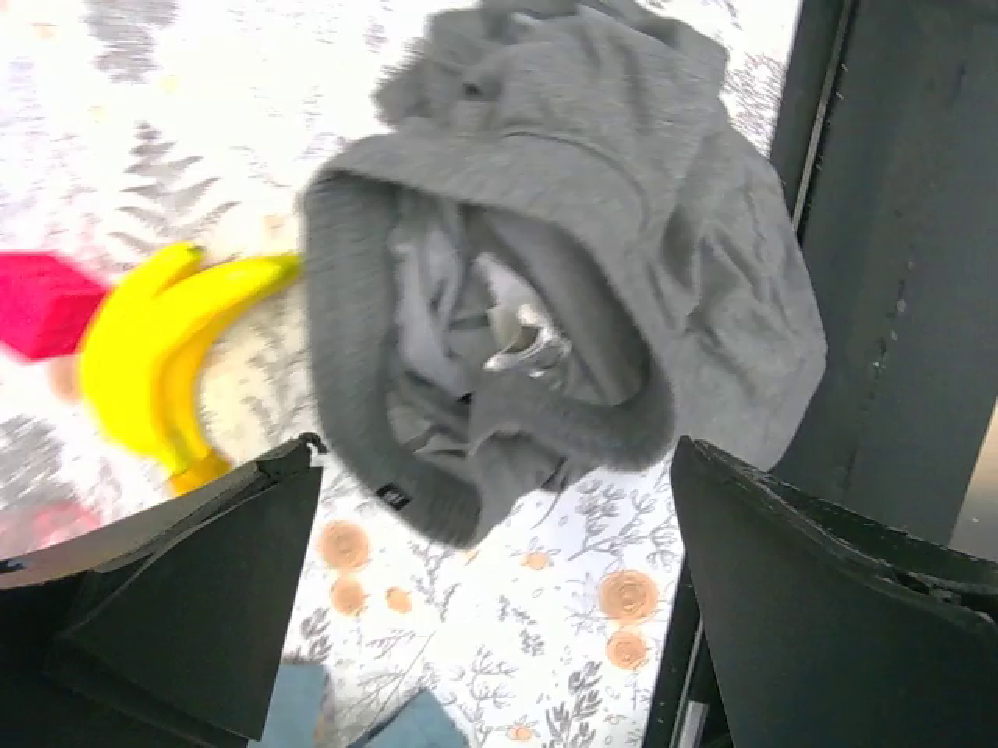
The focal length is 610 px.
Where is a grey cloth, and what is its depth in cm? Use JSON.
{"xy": [624, 204], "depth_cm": 25.2}
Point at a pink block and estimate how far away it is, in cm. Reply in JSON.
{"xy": [39, 304], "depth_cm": 37.9}
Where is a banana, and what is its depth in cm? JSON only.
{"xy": [158, 359], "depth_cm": 35.7}
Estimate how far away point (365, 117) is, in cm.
37.8
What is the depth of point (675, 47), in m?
0.27
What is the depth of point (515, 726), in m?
0.44
